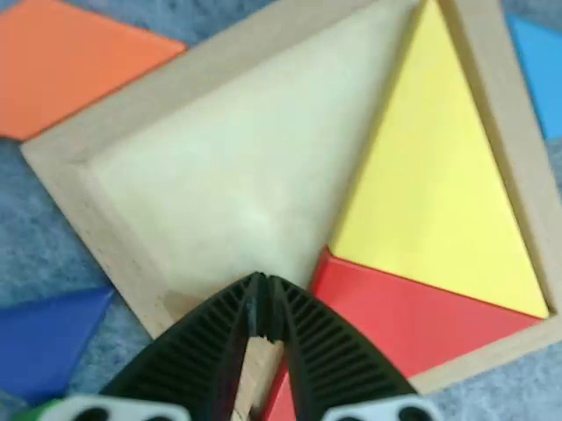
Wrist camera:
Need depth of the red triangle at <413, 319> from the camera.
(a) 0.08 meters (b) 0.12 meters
b
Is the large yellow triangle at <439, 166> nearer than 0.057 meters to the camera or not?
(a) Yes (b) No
b
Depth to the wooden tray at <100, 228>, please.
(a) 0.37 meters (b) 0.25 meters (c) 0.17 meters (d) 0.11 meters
d
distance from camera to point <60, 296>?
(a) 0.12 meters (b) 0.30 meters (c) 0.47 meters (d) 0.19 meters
a
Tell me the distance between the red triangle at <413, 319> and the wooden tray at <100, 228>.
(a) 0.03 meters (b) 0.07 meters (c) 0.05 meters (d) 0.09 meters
d
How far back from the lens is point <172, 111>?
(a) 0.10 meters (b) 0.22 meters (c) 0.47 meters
a
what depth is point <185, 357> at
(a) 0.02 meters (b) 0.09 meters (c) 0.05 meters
b
